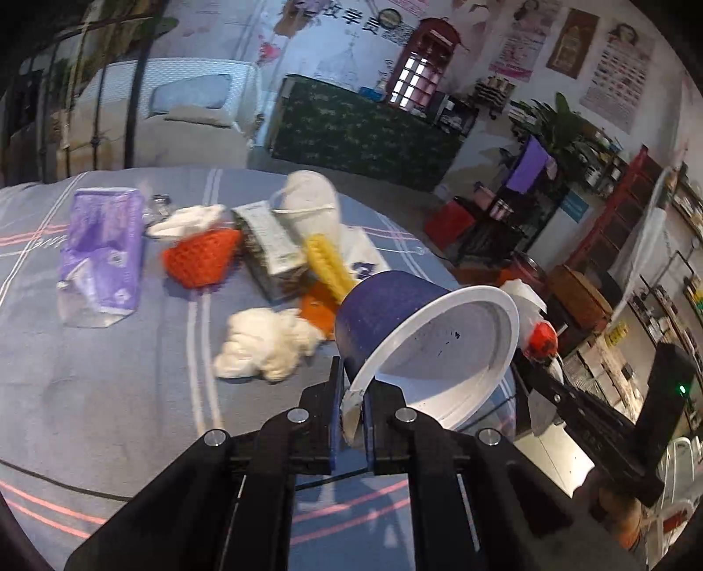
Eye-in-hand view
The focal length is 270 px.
Would pixel <321, 220> be farther from the viewpoint than pixel <532, 272>? Return JSON. -> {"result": false}
Between pixel <294, 294> and pixel <397, 321>, what's closest to the camera? Return JSON. -> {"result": "pixel <397, 321>"}
Does pixel <421, 309> or pixel <154, 365> sit farther from the camera? Return JSON. -> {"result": "pixel <154, 365>"}
Please determine how far apart pixel <290, 342> and pixel <294, 294> are. In centimeters, please. A rough figure will do. Return JSON. -> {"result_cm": 8}
